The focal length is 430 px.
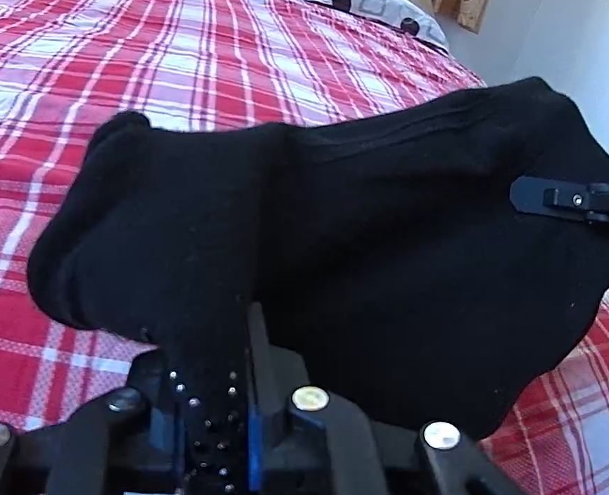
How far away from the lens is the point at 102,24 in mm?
518

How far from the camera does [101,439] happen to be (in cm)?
6.5

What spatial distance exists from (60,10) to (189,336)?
2.218ft

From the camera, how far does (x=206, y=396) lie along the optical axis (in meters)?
0.08

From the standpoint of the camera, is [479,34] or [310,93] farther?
[479,34]

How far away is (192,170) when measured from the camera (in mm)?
119

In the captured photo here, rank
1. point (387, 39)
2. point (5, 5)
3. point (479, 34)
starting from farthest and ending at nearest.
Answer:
point (479, 34) > point (387, 39) > point (5, 5)

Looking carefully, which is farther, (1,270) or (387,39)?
(387,39)

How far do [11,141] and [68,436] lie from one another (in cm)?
29.4

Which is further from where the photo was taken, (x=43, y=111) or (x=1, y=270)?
(x=43, y=111)

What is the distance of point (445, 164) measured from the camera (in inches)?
7.54

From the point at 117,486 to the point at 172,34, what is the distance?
644mm

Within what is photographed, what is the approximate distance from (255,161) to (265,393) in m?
0.07

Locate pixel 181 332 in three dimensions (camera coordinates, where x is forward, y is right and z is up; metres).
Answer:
(0.089, -0.026, -0.019)

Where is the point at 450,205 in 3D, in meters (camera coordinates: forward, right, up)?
(0.193, 0.069, 0.018)

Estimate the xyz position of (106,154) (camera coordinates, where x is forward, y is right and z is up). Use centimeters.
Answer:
(11.1, -5.5, 2.6)

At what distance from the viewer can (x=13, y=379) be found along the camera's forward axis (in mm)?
155

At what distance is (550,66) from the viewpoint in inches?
71.03

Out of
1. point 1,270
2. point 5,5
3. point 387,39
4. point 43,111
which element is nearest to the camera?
point 1,270

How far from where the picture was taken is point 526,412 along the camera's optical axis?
0.26 meters

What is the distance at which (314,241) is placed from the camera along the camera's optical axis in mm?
148

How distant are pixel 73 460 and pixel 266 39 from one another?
768mm

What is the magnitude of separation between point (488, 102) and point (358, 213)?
0.411ft
